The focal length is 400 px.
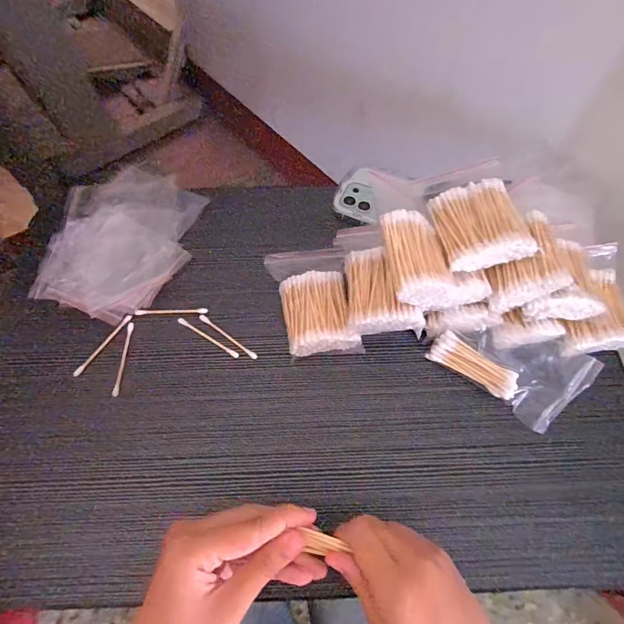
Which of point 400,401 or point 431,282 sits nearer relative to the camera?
point 431,282

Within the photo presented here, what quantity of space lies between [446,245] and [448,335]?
80mm

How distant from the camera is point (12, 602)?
300 mm

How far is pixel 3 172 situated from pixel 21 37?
1.068 feet

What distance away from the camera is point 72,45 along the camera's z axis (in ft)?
4.459

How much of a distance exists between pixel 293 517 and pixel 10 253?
530 mm

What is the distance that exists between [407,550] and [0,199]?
0.591 meters

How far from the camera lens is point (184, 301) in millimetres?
397

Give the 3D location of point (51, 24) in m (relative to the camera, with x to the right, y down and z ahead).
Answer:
(-0.490, -0.544, 0.742)

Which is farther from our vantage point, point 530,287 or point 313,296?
point 313,296

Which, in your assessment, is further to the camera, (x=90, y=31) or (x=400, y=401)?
(x=90, y=31)

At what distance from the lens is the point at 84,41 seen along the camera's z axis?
1.422 meters

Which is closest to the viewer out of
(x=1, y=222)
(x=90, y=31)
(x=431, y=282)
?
(x=431, y=282)

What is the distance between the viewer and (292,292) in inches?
14.31

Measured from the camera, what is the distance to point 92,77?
1.189 metres

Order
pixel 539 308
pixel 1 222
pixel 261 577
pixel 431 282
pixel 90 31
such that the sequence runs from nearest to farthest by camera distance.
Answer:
pixel 261 577 < pixel 431 282 < pixel 539 308 < pixel 1 222 < pixel 90 31

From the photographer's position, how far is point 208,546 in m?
0.229

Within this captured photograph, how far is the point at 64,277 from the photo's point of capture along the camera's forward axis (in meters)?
0.405

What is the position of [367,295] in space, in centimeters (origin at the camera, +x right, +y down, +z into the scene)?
(4.8, -1.4, 33.3)

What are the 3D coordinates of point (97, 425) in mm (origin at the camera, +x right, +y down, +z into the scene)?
(-188, 99, 353)

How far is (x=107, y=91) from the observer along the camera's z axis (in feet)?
4.032

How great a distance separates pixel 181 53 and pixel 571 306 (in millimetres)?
1219

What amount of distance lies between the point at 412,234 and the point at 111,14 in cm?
168.1
